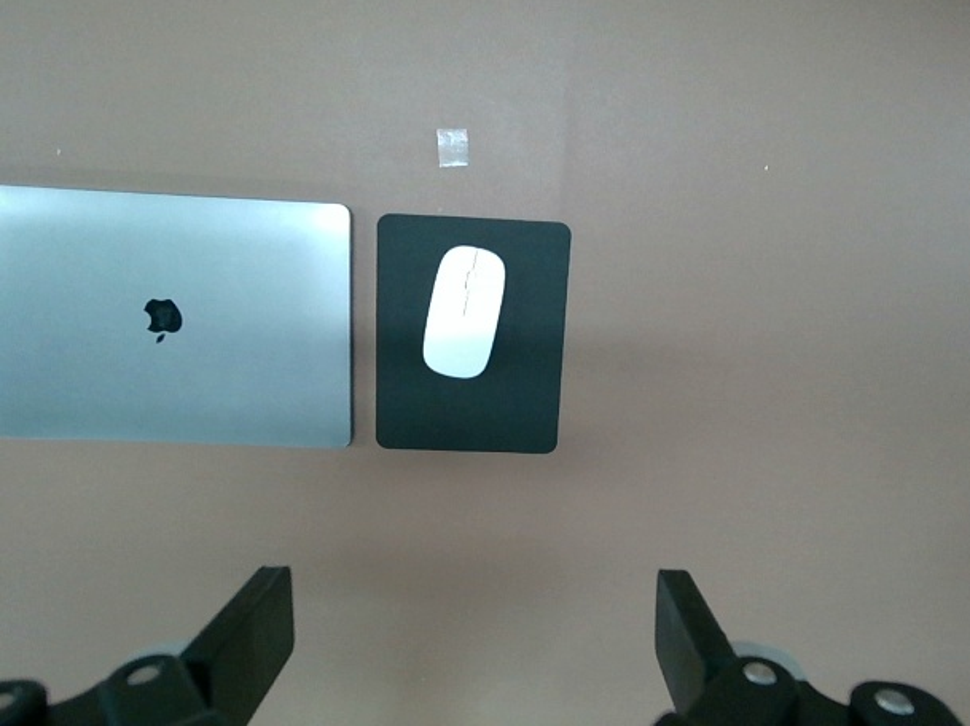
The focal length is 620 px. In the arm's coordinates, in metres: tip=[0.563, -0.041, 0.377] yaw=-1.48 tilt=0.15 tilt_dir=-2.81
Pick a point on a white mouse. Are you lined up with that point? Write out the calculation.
White mouse: pixel (469, 287)
Going straight down, the gripper lands at: (485, 324)
Offset right in the picture ≈ -0.013 m
Offset up in the picture ≈ 0.032 m
Picture right, in the arm's axes = (cos(yaw), sin(yaw)) = (cos(-1.48), sin(-1.48)) = (0.091, -0.996)
Picture up, in the arm's axes = (-sin(yaw), cos(yaw)) = (0.996, 0.091)
Move = offset right · picture right + offset up · picture up = -0.013 · (0.091, -0.996) + 0.032 · (0.996, 0.091) = (0.031, 0.016) m
New position = tip + move = (0.563, -0.041) + (0.031, 0.016) = (0.594, -0.025) m
Length of the move = √(0.031² + 0.016²) = 0.035 m
Lined up (within 0.02 m)? 0.035 ≥ 0.02, so no
